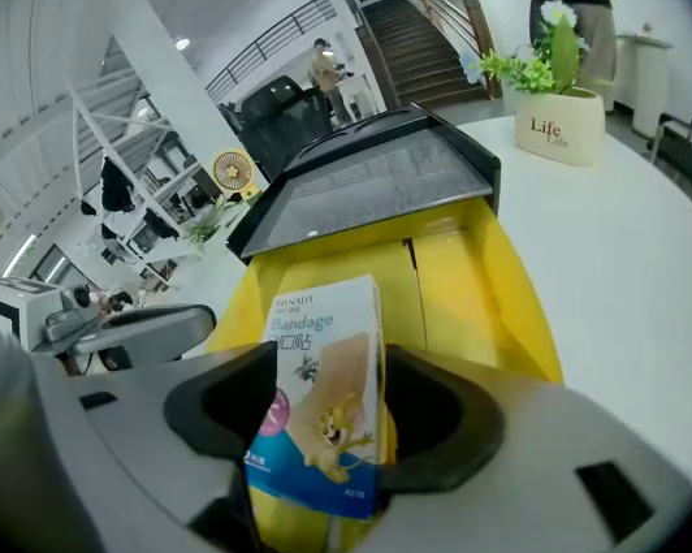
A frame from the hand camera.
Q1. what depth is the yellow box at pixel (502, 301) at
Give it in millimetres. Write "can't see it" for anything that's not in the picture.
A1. 102

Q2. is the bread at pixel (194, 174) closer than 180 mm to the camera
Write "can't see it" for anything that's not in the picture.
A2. can't see it

